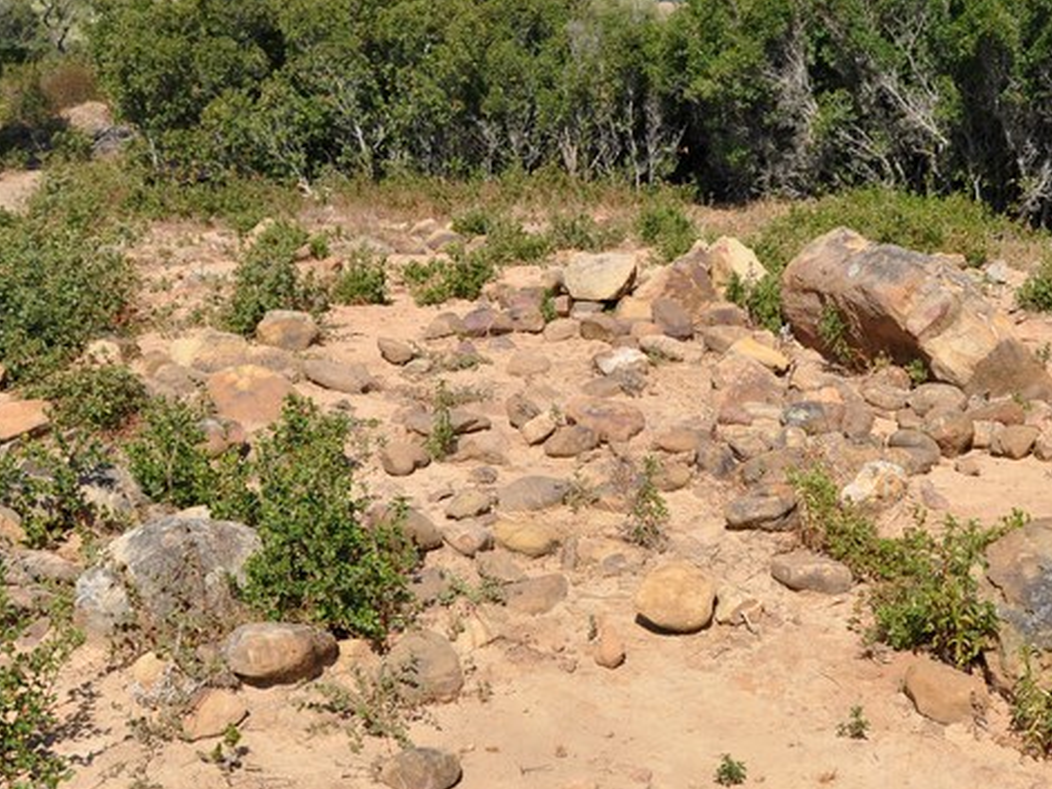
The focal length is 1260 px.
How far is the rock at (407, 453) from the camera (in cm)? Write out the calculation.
Edge pixels: (378, 455), (431, 455)
True size ~ 33.6 cm
Apparent size = 431 - 378 = 53 px
Distance = focal length * true size / apparent size = 1260 * 33.6 / 53 = 798.8 cm
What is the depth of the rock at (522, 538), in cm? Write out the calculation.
Edge pixels: (492, 525), (560, 544)
True size ~ 40.2 cm
Apparent size = sqrt((560 - 492)**2 + (544 - 525)**2) = 71 px
Distance = focal length * true size / apparent size = 1260 * 40.2 / 71 = 713.4 cm
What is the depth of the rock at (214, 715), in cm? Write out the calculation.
Edge pixels: (181, 734), (241, 695)
True size ~ 31.4 cm
Apparent size = sqrt((241 - 181)**2 + (734 - 695)**2) = 72 px
Distance = focal length * true size / apparent size = 1260 * 31.4 / 72 = 549.5 cm
